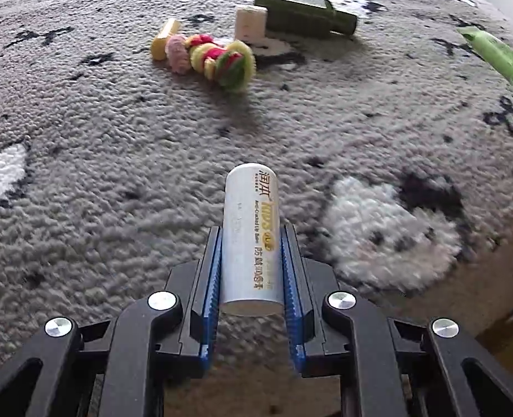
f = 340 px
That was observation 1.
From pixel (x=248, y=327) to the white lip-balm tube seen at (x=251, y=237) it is 5.3 centimetres.
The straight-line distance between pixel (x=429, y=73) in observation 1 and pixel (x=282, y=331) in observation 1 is 26.8 centimetres.
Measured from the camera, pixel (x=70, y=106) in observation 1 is 19.6 centimetres away.
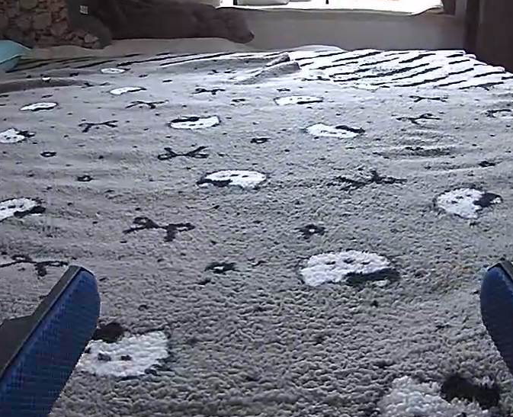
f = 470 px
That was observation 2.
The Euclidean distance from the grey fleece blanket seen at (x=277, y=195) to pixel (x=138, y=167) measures 23.1 centimetres.
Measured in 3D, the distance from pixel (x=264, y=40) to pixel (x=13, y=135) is 126.5 centimetres.
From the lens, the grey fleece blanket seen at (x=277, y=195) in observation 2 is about 60.3 centimetres away.
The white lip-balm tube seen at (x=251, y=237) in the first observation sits 10.6 centimetres from the camera.
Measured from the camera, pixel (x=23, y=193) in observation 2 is 61.8 centimetres away.
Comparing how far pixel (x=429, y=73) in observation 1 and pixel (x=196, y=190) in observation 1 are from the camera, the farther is pixel (x=429, y=73) in observation 1.
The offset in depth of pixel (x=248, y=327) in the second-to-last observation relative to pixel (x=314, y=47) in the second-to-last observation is -14.1 centimetres.
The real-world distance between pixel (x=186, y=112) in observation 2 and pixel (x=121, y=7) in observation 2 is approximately 104.6 centimetres.
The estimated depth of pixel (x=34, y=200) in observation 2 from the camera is 60.4 centimetres.
